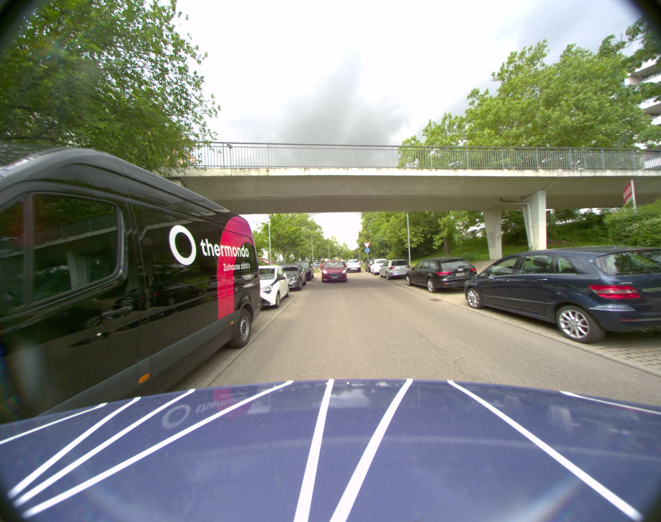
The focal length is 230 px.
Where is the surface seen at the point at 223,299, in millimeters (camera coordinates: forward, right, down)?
(3533, -1658, 542)

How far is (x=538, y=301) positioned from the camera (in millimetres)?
4562

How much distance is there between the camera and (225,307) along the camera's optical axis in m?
3.59

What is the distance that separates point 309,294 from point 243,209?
21.5 ft

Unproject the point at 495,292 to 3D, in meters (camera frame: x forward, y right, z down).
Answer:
(5.84, 4.11, 0.74)

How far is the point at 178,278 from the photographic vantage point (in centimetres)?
259

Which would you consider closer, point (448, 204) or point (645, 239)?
point (645, 239)

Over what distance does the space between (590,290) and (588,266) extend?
16.0 inches

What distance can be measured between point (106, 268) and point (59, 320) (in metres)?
0.46

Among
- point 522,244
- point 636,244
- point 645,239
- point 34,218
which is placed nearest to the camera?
point 34,218

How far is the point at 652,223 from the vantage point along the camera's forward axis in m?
7.57

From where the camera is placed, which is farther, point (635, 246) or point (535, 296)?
point (635, 246)

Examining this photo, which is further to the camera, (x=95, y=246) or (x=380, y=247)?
(x=380, y=247)

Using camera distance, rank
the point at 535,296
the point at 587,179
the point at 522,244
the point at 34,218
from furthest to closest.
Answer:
the point at 522,244 → the point at 587,179 → the point at 535,296 → the point at 34,218

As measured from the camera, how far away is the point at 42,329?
1.32 m

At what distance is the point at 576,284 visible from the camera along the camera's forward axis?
12.7 feet

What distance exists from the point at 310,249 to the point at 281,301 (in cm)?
5763

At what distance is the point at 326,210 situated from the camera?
14.6 metres

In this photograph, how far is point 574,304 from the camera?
12.7ft

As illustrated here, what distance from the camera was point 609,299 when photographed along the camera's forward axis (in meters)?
3.48

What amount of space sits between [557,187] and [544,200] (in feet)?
10.3

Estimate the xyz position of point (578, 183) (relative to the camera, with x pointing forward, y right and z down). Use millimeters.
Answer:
(12765, 13561, -4382)

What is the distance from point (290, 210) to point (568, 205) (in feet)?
64.2
